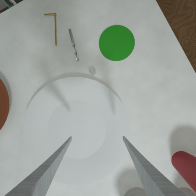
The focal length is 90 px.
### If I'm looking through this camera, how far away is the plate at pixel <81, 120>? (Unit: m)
Maybe 0.233 m.

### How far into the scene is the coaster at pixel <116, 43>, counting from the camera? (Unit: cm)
Its depth is about 23.0 cm.

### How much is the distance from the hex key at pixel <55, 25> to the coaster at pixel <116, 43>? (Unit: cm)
My estimate is 16.2 cm.

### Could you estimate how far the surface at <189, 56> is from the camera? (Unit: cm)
40.3 cm from the camera.

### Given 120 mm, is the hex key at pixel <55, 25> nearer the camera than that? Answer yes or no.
no

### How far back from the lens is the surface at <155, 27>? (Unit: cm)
23.1 cm, roughly.

